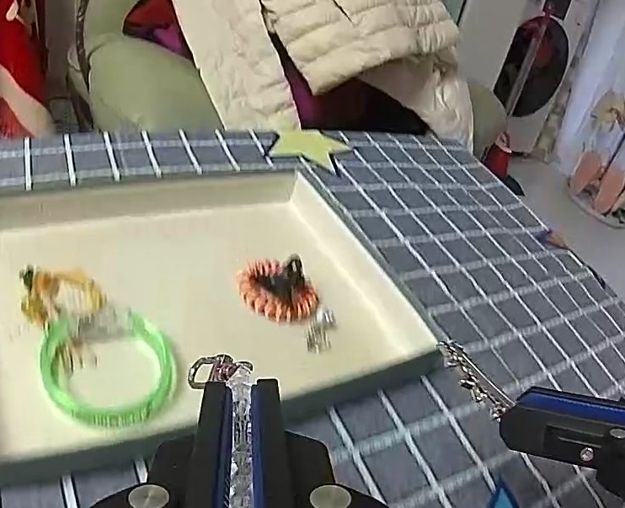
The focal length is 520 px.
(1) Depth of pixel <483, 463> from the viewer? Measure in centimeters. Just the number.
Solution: 30.4
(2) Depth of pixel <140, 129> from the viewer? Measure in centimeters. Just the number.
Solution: 67.5
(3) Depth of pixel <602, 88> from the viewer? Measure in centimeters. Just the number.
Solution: 224.8
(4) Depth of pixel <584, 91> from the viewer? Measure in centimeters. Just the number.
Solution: 234.2
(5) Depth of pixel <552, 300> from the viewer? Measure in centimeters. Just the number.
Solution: 47.5
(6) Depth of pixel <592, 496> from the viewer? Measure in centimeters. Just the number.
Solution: 30.1
